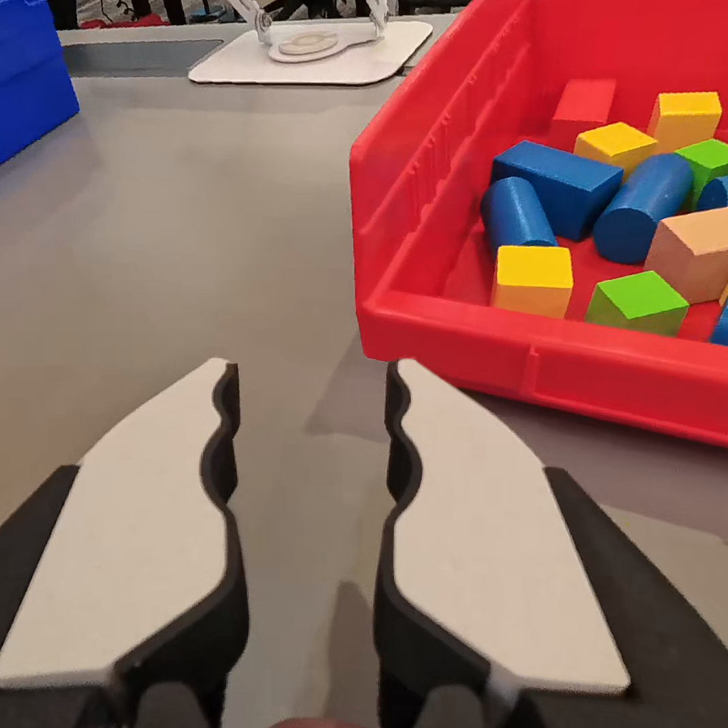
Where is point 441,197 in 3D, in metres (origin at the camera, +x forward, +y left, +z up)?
(0.259, -0.033, 0.073)

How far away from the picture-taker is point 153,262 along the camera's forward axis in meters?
0.34

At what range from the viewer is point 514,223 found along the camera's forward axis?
277mm

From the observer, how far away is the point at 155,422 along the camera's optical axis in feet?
0.32

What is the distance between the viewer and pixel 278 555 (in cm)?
19.1

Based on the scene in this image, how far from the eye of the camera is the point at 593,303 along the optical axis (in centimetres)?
25.0

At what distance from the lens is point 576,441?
22.0 centimetres

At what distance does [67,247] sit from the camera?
0.36m

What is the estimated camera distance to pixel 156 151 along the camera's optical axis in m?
0.46

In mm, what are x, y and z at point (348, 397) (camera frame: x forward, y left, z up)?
(245, 8, -17)

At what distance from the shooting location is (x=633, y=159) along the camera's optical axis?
1.047 ft
